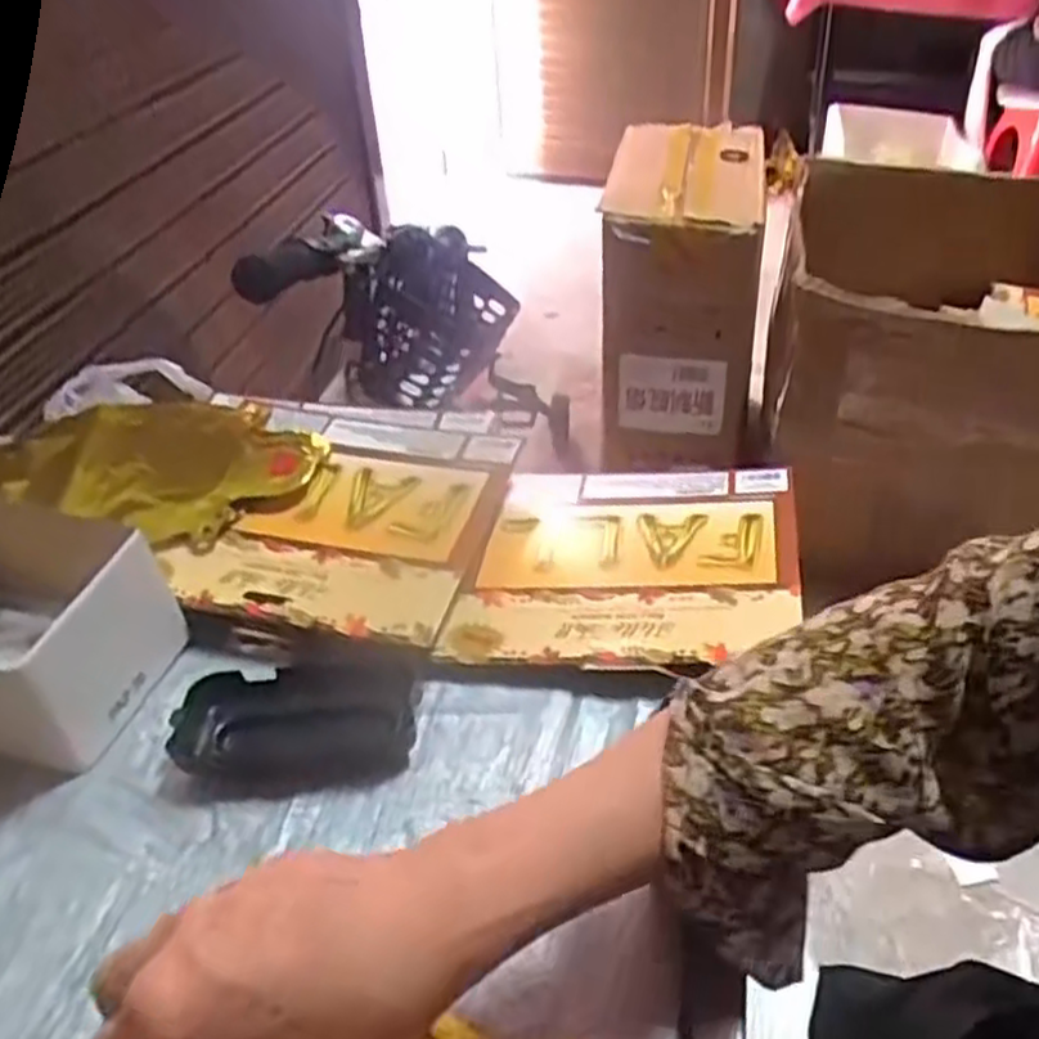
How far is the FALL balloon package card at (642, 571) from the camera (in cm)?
53.5
